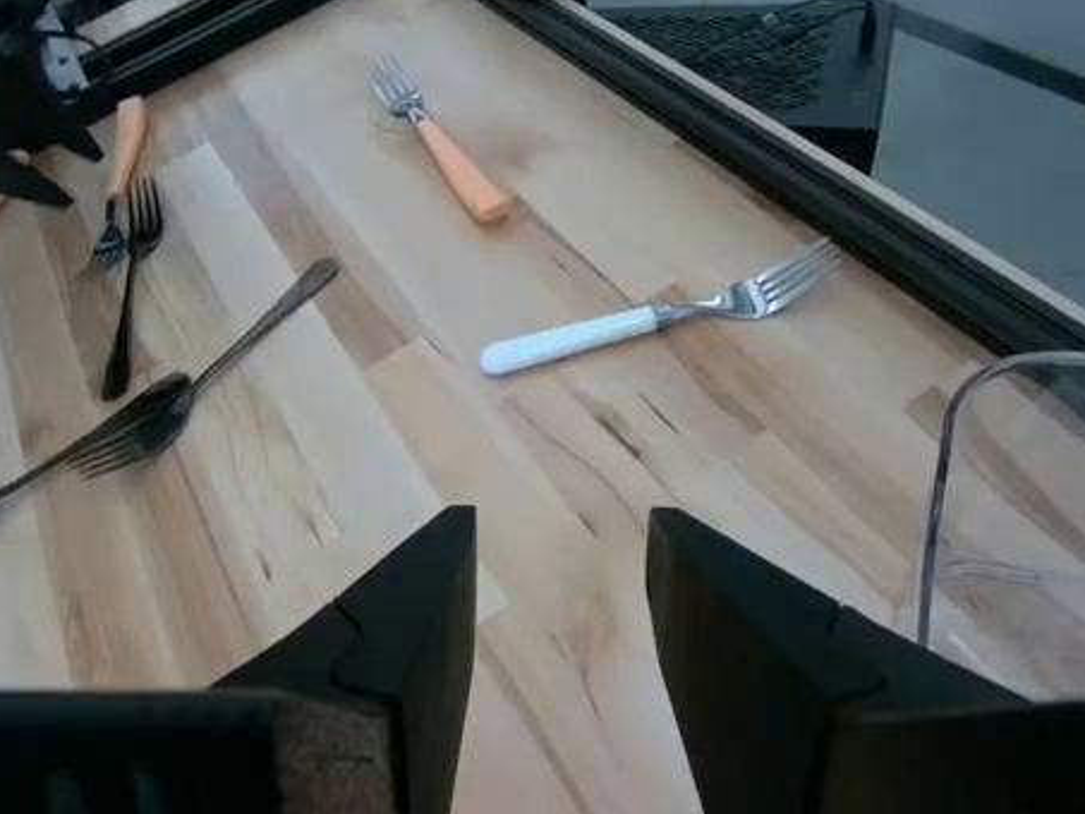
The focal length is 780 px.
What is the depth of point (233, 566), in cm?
35.0
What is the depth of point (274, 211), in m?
0.491
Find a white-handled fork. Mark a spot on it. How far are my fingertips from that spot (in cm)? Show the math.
Where the fingertips would meet: at (564, 542), depth ≈ 10.9 cm
White-handled fork: at (635, 331), depth ≈ 37.0 cm
Ahead = object depth - fingertip depth = 37.0 - 10.9 = 26.1 cm
Right of the fingertips ≈ 5.9 cm
Down from the fingertips ≈ -5.6 cm
Straight-line distance = sqrt(ahead^2 + right^2 + down^2) = sqrt(26.1^2 + 5.9^2 + (-5.6)^2) = 27.3 cm
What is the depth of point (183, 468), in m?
0.388
